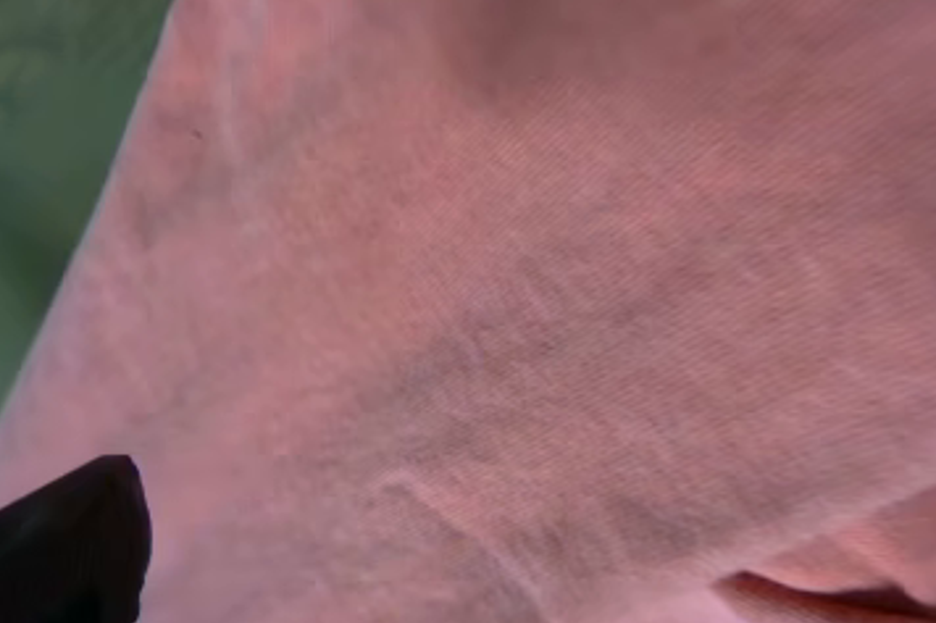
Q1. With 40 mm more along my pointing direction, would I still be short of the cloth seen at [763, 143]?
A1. no

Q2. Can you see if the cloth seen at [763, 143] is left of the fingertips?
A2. no

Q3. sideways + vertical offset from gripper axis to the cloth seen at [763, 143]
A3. right 26 mm, then up 34 mm

